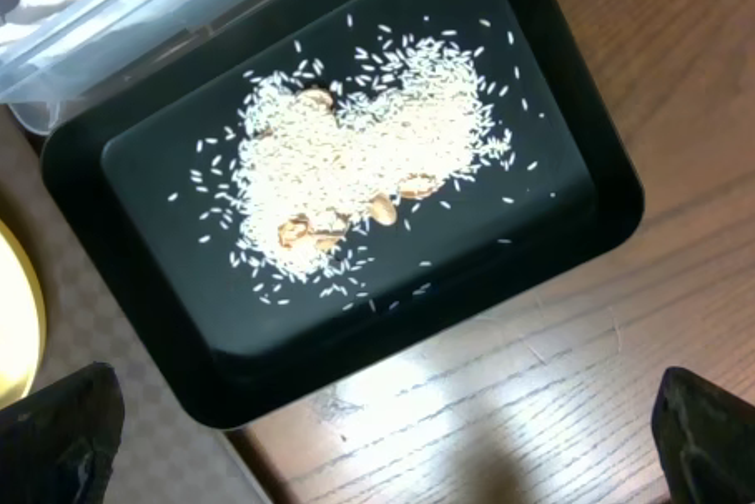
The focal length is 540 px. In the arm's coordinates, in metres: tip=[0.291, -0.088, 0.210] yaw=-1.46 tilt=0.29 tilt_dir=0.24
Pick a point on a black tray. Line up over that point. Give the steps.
Black tray: at (246, 353)
Where the gripper would land: (397, 224)
Gap right in the image ≈ -0.093 m
Gap up in the image ≈ -0.082 m
Image right, in the arm's axes = (cos(yaw), sin(yaw)) = (cos(-1.46), sin(-1.46)) = (0.111, -0.994)
Image up, in the arm's axes = (-sin(yaw), cos(yaw)) = (0.994, 0.111)
Move = gap right × image right + gap up × image up = -0.093 × (0.111, -0.994) + (-0.082) × (0.994, 0.111) = (-0.092, 0.083) m
New position = tip + move = (0.291, -0.088) + (-0.092, 0.083) = (0.199, -0.005) m
Distance to move = √((-0.092)² + 0.083²) = 0.124 m
Lined up before moving (within 0.02 m)? 0.124 ≥ 0.02, so no
